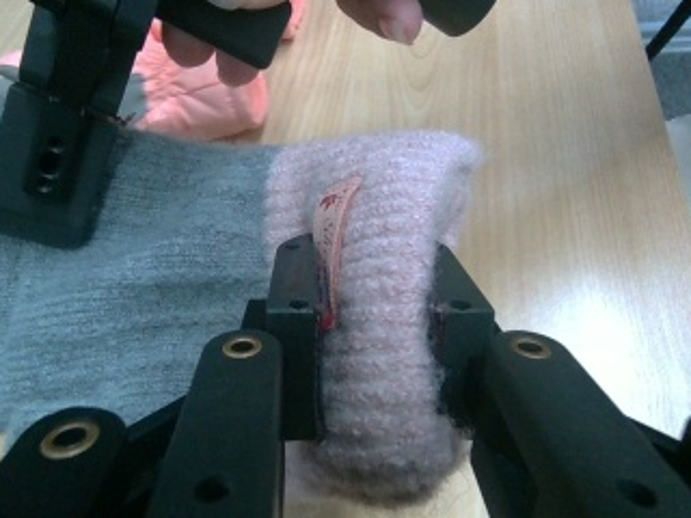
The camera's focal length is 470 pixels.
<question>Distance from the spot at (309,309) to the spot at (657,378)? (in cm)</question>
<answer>Roughly 17.6 cm in a straight line.</answer>
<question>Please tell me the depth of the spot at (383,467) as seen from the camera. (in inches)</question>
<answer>That's 3.2 in.</answer>
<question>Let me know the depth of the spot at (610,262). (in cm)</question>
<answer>Roughly 21.7 cm.</answer>
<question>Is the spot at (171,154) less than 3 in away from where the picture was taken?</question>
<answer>no</answer>
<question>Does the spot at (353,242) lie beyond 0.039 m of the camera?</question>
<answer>yes</answer>
